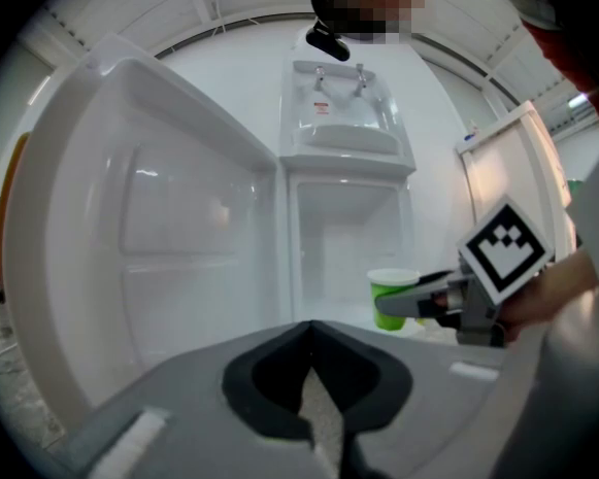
How far does the spot at pixel (321, 108) lie from the point of view of this shot? Round it. Reply in plain English.
32cm.
Distance from the spot at pixel (170, 313) to the spot at pixel (376, 213)? Round it. Reply in plain English.
Somewhere around 48cm.
Depth to the spot at pixel (170, 313), please. Round it. Reply in plain English.
That's 12cm.
Tell me the distance between the spot at pixel (279, 202) and the spot at pixel (252, 262). Round it. Reply in plain English.
Looks like 11cm.
Range to the spot at pixel (279, 202)? Round it. Reply in plain English.
Depth: 26cm.
Along the viewing direction, how far away is the spot at pixel (279, 283)? Round it. Reply in plain English.
It's 24cm away.
